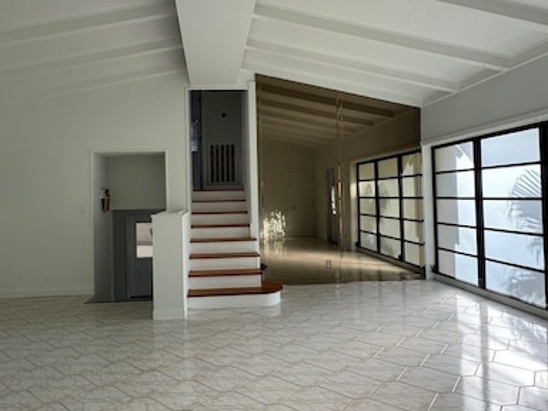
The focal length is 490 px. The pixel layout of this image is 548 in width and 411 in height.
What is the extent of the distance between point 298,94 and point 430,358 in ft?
15.0

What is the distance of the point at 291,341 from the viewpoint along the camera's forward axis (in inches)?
181

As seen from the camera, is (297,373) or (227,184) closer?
(297,373)

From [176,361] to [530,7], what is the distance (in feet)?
13.3

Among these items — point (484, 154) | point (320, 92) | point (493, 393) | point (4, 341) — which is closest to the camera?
point (493, 393)

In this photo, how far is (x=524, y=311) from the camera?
220 inches

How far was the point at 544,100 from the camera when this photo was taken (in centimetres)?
486

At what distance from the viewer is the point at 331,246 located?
25.9ft

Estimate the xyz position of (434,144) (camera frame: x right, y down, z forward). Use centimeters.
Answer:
(231, -88, 729)

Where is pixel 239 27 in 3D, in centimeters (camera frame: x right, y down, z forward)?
(-34, -169, 463)

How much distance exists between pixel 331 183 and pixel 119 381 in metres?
5.00

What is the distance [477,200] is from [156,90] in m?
4.60

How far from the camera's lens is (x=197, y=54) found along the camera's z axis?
219 inches

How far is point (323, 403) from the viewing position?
3.22 meters

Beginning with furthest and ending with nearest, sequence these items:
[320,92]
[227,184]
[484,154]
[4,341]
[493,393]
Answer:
[227,184] → [320,92] → [484,154] → [4,341] → [493,393]

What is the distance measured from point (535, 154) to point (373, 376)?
314cm

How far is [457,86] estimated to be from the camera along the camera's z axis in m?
6.39

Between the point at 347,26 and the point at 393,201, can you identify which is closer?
the point at 347,26

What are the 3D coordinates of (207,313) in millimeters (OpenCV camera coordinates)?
(-778, 1246, 5721)

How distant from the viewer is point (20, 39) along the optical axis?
458 cm

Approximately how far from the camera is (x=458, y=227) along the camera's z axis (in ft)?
23.0

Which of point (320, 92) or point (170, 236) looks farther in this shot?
point (320, 92)

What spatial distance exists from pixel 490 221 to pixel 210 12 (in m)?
4.20
